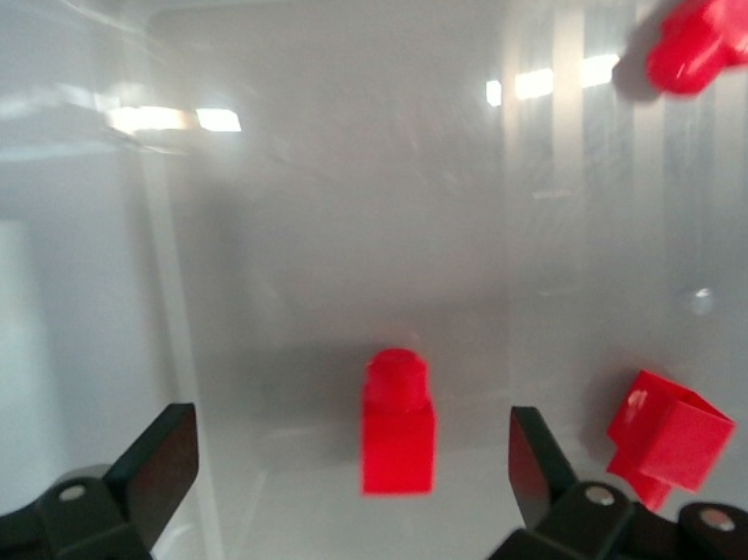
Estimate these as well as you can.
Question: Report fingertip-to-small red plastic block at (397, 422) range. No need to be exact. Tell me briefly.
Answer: About 6cm from the small red plastic block at (397, 422).

